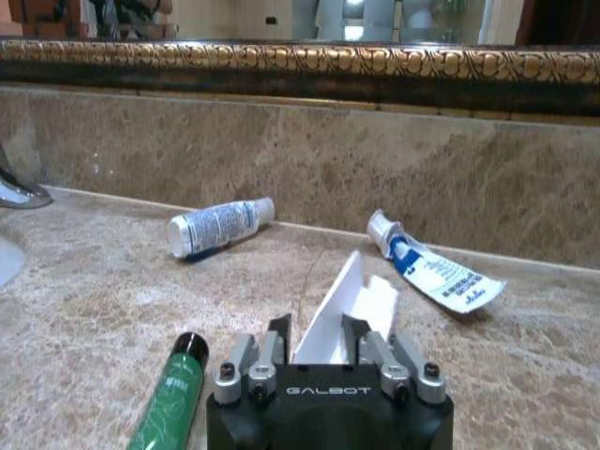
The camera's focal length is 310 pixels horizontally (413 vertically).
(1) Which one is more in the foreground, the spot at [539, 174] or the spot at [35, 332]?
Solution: spot at [35, 332]
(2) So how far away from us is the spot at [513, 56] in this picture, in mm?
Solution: 316
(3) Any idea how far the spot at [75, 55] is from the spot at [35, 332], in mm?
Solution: 342
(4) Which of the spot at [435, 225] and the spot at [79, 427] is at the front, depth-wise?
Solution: spot at [79, 427]
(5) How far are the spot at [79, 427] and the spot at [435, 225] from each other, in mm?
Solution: 378
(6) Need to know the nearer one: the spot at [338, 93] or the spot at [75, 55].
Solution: spot at [338, 93]
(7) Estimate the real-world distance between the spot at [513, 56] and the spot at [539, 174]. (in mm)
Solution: 107
